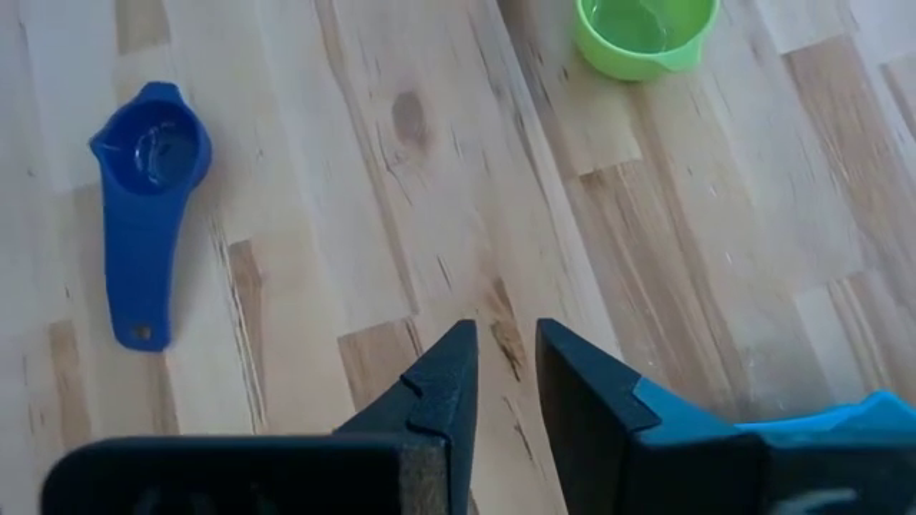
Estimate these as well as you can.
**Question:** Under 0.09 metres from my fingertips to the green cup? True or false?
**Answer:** False

